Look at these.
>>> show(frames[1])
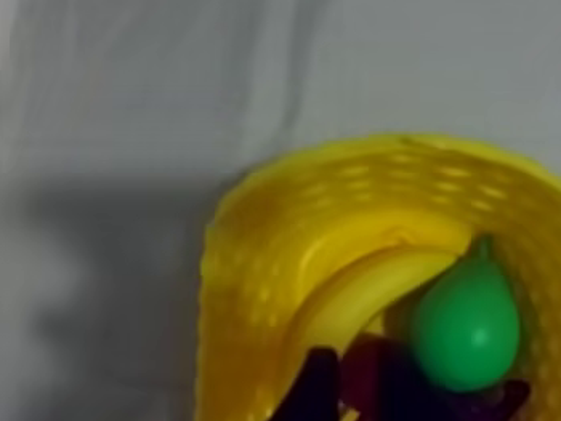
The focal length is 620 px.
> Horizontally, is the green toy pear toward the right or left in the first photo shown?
Right
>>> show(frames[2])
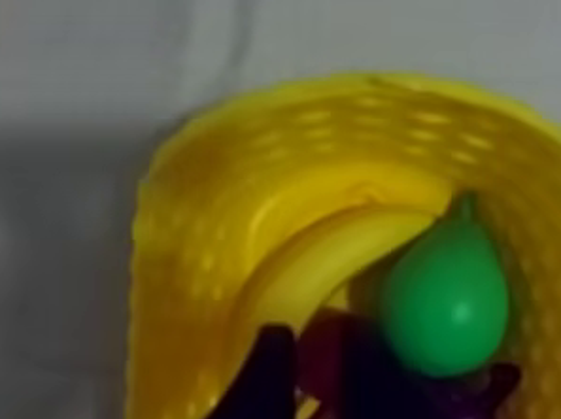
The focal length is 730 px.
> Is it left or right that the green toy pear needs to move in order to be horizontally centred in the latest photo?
Left
